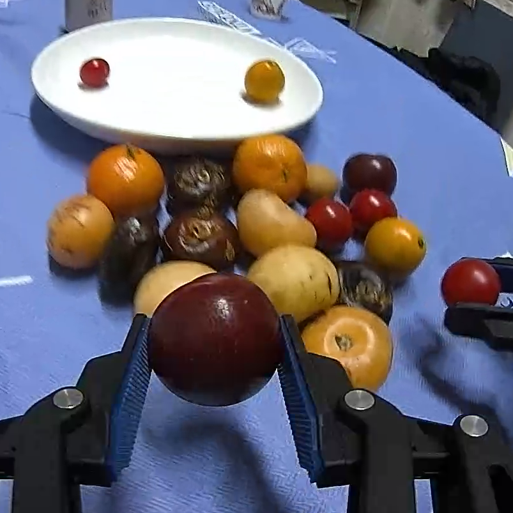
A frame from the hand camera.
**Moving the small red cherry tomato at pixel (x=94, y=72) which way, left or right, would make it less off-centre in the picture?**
right

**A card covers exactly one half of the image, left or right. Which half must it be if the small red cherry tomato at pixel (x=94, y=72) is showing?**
right

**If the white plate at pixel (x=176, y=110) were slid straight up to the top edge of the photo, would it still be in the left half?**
yes

